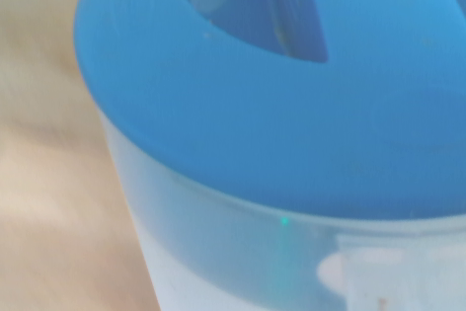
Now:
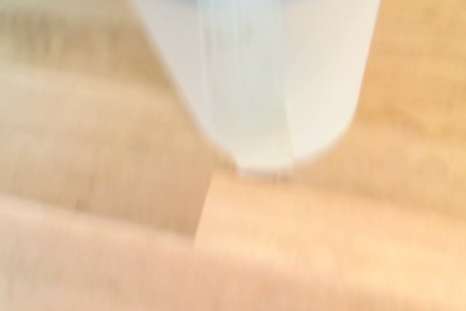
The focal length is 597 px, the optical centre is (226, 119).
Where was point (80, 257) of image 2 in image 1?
out of view
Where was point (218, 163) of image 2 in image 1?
[17, 127]
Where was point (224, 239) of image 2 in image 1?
[14, 190]
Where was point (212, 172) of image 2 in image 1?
[11, 134]
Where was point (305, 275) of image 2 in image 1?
[80, 219]
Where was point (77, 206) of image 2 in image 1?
out of view
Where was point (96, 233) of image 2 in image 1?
out of view
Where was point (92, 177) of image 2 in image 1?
out of view
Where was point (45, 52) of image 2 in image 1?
out of view
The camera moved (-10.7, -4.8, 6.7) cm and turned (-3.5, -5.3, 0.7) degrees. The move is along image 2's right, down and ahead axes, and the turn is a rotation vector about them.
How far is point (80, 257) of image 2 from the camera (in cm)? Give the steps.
Same point in image 1: out of view, so can't triangulate
Estimated depth ≈ 37.5 cm
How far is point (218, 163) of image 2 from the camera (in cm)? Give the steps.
Same point in image 1: (17, 127)
Lens distortion: small
Corrected for the turn = (17, 127) rotated by (3.5, 5.3, -0.7) degrees = (77, 93)
Disparity in x = 77 - 218 = -141 px
Pixels from centre = 77 - 226 = -149 px
Depth = (focal length · move right - pixels from centre · move ahead) / disparity = (597 · (-10.7) - (-149) · 6.7) / (-141) = (-6387.9 - (-998.3)) / (-141) = -5389.6 / (-141) = 38.2 cm
